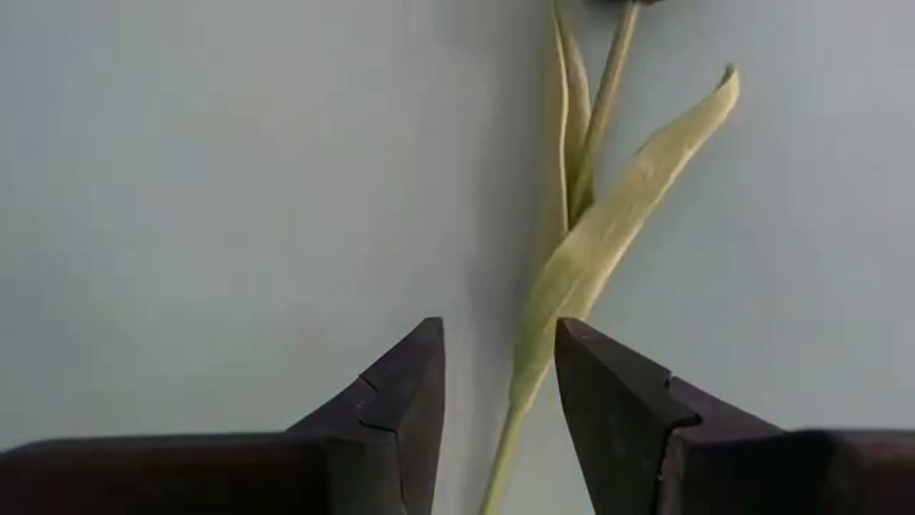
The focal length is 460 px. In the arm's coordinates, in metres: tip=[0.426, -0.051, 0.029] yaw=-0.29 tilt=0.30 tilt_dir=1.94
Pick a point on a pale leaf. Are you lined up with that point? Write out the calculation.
Pale leaf: pixel (594, 251)
Where the gripper would land: (520, 310)
Error right in the picture ~ 0.020 m
Error up in the picture ~ 0.018 m
Picture right, in the arm's axes = (cos(yaw), sin(yaw)) = (cos(-0.29), sin(-0.29)) = (0.958, -0.286)
Picture up, in the arm's axes = (-sin(yaw), cos(yaw)) = (0.286, 0.958)
Move = error right * picture right + error up * picture up = 0.020 * (0.958, -0.286) + 0.018 * (0.286, 0.958) = (0.024, 0.012) m
New position = tip + move = (0.426, -0.051) + (0.024, 0.012) = (0.450, -0.039) m
Length of the move = sqrt(0.024**2 + 0.012**2) = 0.027 m
Lined up (within 0.02 m)? 0.027 >= 0.02, so no
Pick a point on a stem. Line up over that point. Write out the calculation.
Stem: pixel (503, 447)
Where the gripper would land: (520, 310)
Error right in the picture ~ -0.005 m
Error up in the picture ~ -0.046 m
Picture right, in the arm's axes = (cos(yaw), sin(yaw)) = (cos(-0.29), sin(-0.29)) = (0.958, -0.286)
Picture up, in the arm's axes = (-sin(yaw), cos(yaw)) = (0.286, 0.958)
Move = error right * picture right + error up * picture up = -0.005 * (0.958, -0.286) + (-0.046) * (0.286, 0.958) = (-0.018, -0.043) m
New position = tip + move = (0.426, -0.051) + (-0.018, -0.043) = (0.408, -0.094) m
Length of the move = sqrt((-0.018)**2 + (-0.043)**2) = 0.047 m
Lined up to begin with (within 0.02 m)? 0.047 >= 0.02, so no
